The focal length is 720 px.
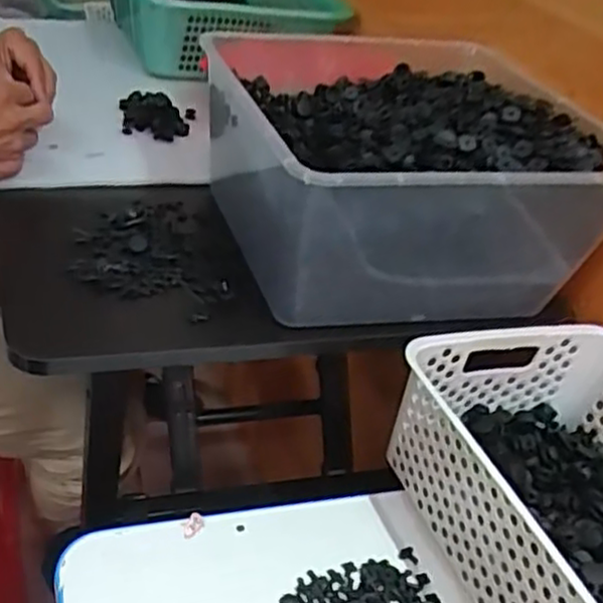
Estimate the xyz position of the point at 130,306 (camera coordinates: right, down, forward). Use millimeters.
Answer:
(-143, 4, 585)

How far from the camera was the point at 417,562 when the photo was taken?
557 millimetres

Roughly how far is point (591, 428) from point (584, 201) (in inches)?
8.21

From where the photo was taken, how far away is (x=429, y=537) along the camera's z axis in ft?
1.892

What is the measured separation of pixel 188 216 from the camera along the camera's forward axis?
0.728 metres

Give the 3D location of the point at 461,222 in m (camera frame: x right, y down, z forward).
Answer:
(0.110, -0.053, 0.575)

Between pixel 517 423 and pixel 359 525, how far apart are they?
0.183 meters

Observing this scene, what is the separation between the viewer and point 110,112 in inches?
34.04

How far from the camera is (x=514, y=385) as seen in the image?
673 mm

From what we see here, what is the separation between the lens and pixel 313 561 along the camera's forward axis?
531 millimetres

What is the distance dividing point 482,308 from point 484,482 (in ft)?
0.655

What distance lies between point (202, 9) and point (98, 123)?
198 millimetres

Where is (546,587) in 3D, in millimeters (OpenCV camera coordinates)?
(148, 179, 466)

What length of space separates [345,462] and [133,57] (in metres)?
0.639

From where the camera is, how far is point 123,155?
0.788m

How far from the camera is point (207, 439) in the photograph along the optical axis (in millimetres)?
1545

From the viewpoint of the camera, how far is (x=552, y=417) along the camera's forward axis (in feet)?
2.269

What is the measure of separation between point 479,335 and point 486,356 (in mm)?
25
